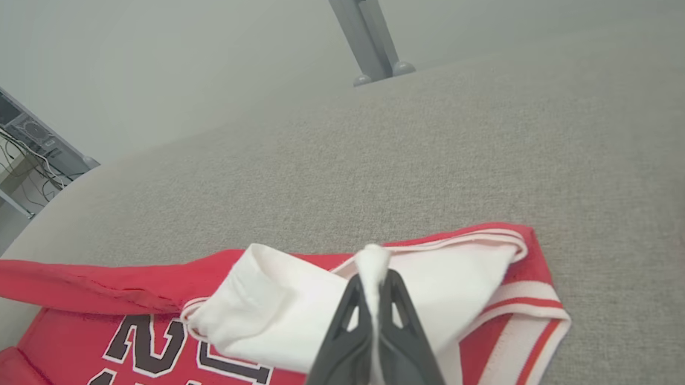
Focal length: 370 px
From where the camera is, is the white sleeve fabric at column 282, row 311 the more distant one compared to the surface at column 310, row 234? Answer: No.
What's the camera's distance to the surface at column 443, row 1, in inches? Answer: That's 22 inches.
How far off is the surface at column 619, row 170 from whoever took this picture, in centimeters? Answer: 18 centimeters, roughly.
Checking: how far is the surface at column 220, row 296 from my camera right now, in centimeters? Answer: Roughly 15 centimeters from the viewpoint.
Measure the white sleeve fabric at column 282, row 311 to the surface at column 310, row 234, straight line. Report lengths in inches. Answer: ~4 inches
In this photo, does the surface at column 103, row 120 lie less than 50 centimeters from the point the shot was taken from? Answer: No.
